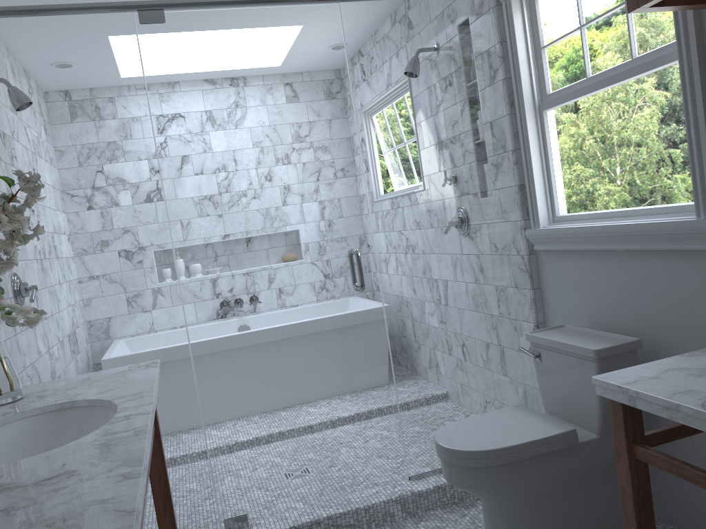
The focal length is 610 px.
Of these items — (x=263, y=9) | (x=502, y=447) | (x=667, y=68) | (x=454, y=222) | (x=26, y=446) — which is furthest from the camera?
(x=667, y=68)

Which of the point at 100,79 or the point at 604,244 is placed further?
the point at 100,79

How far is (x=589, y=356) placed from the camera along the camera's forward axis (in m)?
2.11

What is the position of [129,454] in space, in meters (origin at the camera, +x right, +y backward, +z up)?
(-0.45, -1.24, -0.39)

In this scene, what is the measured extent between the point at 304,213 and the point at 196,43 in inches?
97.0

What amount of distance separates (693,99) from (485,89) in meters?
4.53

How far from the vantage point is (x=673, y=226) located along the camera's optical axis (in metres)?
1.96

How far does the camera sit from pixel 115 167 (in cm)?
678

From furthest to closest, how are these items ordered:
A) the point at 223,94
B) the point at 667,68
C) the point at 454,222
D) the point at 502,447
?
the point at 667,68
the point at 223,94
the point at 454,222
the point at 502,447

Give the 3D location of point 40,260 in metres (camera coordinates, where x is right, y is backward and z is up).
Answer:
(-2.82, -5.51, 0.03)

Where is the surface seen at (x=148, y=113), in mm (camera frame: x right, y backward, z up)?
(-2353, -7038, 1734)

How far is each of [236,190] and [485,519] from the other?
5.21 m

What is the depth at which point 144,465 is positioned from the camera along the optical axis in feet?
3.89

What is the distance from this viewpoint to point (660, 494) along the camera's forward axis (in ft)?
7.51

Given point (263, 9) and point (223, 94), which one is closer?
point (263, 9)

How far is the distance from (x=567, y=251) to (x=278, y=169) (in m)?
4.87

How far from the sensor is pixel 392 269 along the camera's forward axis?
254 inches

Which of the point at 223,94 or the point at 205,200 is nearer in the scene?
the point at 205,200

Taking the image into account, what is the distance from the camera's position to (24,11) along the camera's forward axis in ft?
7.33

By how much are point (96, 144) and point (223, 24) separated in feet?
6.43

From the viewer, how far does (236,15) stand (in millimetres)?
6547

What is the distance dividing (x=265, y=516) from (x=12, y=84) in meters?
5.01

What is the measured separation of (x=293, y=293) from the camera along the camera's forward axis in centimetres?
650
